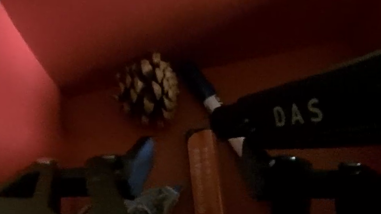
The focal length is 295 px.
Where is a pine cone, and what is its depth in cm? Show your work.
Position in the image: (148, 89)
Opposite edges: (133, 62), (166, 122)
Size in the image = sqrt((166 - 133)**2 + (122 - 62)**2) = 68 px
Real size ~ 4.8 cm
Distance = focal length * real size / size in the image = 295 * 4.8 / 68 = 20.8 cm
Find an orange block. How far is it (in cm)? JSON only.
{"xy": [205, 172], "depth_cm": 19.5}
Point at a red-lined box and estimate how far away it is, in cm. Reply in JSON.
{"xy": [98, 30], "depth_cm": 17.9}
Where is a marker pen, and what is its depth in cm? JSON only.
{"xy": [207, 99], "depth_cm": 22.5}
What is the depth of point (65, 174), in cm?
9.0
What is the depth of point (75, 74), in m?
0.208
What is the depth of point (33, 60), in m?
0.176
